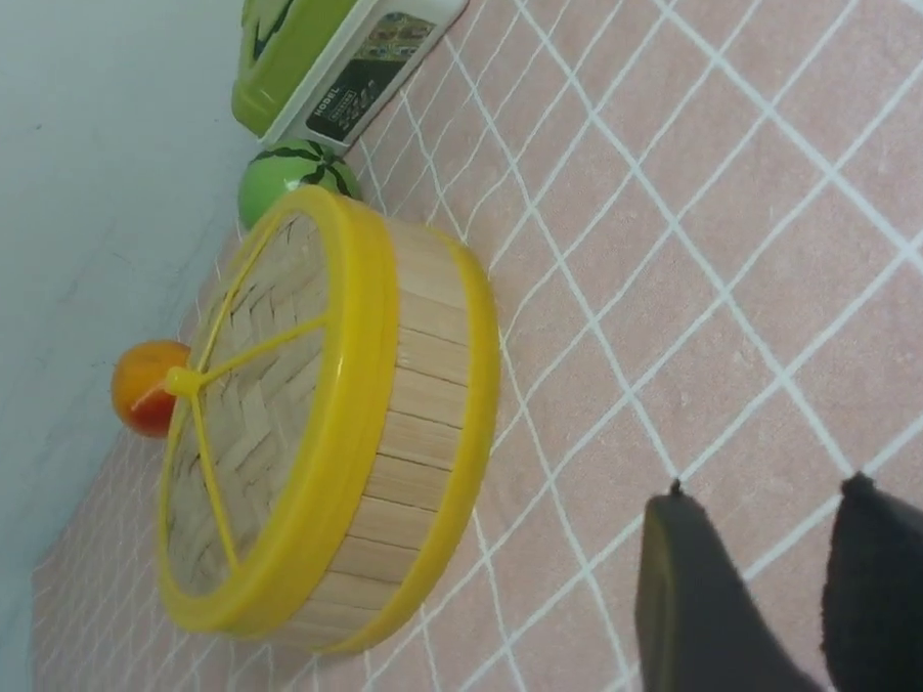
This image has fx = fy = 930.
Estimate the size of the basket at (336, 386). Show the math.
Real span: about 20.4 cm
Opposite edges: (292, 644), (362, 206)
Span in the image = sqrt((362 - 292)^2 + (644 - 206)^2) = 444 px
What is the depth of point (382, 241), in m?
0.413
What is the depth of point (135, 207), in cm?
88.6
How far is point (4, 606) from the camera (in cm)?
113.4
